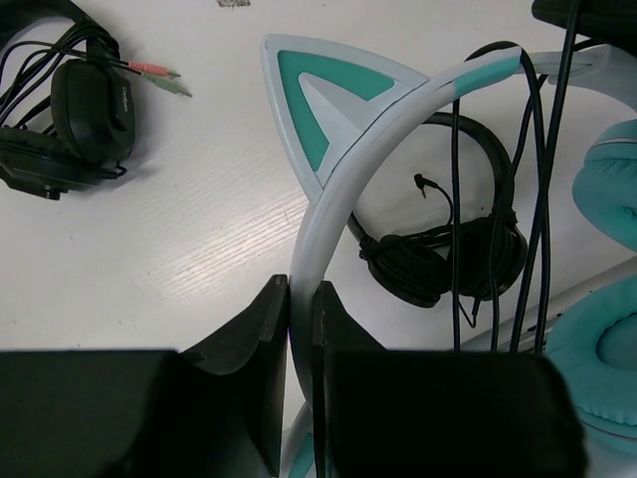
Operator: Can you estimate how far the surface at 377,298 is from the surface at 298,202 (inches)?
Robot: 4.6 inches.
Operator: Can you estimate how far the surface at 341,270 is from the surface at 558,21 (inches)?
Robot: 10.9 inches.
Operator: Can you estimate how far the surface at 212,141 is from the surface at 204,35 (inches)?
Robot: 3.9 inches.
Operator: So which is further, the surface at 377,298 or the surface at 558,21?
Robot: The surface at 377,298.
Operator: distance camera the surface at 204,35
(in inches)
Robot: 14.4 inches.
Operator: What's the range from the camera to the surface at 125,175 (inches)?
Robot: 14.9 inches.
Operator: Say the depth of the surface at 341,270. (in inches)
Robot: 14.6 inches.
